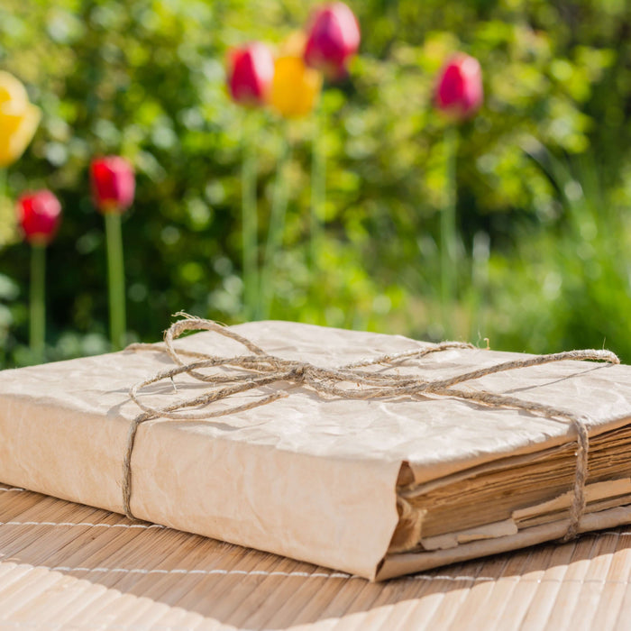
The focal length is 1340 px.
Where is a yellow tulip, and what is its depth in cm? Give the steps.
Pixel: (294, 87)
Endpoints: (293, 56), (295, 117)
Span in the image = √((295 − 293)² + (117 − 56)²) = 61 px
Real span ≈ 6.1 cm
Depth = focal length × real span ÷ span in the image = 1340 × 6.1 ÷ 61 = 134.0 cm
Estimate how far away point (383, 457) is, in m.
0.69
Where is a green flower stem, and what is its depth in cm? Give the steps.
Pixel: (448, 233)
Endpoints: (446, 338), (452, 125)
Span in the image = √((452 − 446)² + (338 − 125)²) = 213 px
Real span ≈ 23.3 cm
Depth = focal length × real span ÷ span in the image = 1340 × 23.3 ÷ 213 = 146.6 cm
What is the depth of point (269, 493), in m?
0.71
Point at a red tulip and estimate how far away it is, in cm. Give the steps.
Pixel: (460, 87)
Endpoints: (455, 117), (465, 55)
Span in the image = √((465 − 455)² + (117 − 55)²) = 63 px
Real span ≈ 6.1 cm
Depth = focal length × real span ÷ span in the image = 1340 × 6.1 ÷ 63 = 129.7 cm
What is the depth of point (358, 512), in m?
0.70
